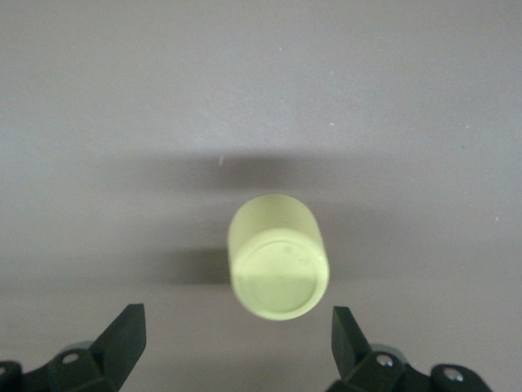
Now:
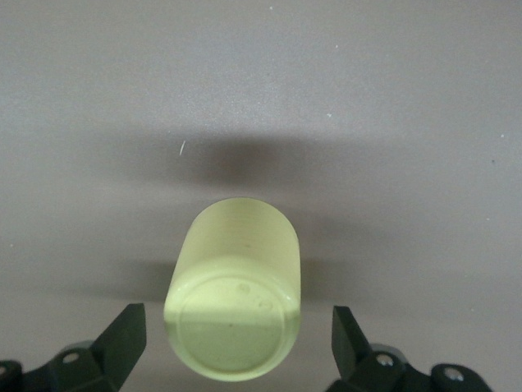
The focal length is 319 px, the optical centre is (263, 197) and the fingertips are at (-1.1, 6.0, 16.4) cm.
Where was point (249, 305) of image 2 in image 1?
[292, 261]
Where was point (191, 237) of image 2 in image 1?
[239, 223]
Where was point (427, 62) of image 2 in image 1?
[402, 76]
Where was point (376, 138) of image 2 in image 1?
[370, 138]
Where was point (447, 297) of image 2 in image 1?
[440, 259]
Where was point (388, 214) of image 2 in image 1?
[386, 196]
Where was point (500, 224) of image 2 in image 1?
[475, 196]
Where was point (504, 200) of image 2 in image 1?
[475, 176]
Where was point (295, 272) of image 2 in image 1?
[320, 241]
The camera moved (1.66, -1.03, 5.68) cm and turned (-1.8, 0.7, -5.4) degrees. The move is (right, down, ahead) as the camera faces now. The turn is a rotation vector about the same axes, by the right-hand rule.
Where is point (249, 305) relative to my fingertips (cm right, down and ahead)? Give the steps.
Same point in image 1: (292, 261)
Lens distortion: small
Without the rotation = (292, 261) rotated by (1.8, -0.7, 5.4) degrees = (282, 253)
Disparity in y = 253 - 305 = -52 px
Pixels from centre = 253 - 197 = 56 px
Depth = (focal length * move down - pixels from centre * move ahead) / disparity = (319 * (-1.03) - 56 * 5.68) / (-52) = (-328.57 - 318.08) / (-52) = -646.65 / (-52) = 12.4 cm
Right of the camera = (x - centre x) * depth / focal length = (249 - 263) * 12.4 / 319 = -0.5 cm
Down from the camera = (y - centre y) * depth / focal length = (305 - 197) * 12.4 / 319 = 4.2 cm
Offset = (right, down, depth) - fingertips = (-0.5, 4.2, 12.4) - (-1.1, 6.0, 16.4) = (0.6, -1.8, -4.0) cm
If I closed now, would that point be between the fingertips? no
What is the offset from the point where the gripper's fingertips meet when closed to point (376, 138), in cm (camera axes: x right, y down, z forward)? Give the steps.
Same point in image 1: (370, 138)
Lens distortion: small
Without the rotation = (370, 138) rotated by (1.8, -0.7, 5.4) degrees = (372, 138)
Disparity in x = 372 - 376 = -4 px, too small to triangulate
Depth by eye: about 19.7 cm
Right of the camera = (x - centre x) * depth / focal length = (376 - 263) * 19.7 / 319 = 7.0 cm
Down from the camera = (y - centre y) * depth / focal length = (138 - 197) * 19.7 / 319 = -3.6 cm
Offset = (right, down, depth) - fingertips = (7.0, -3.6, 19.7) - (-1.1, 6.0, 16.4) = (8.1, -9.6, 3.3) cm
If I closed now, would that point be between the fingertips? no
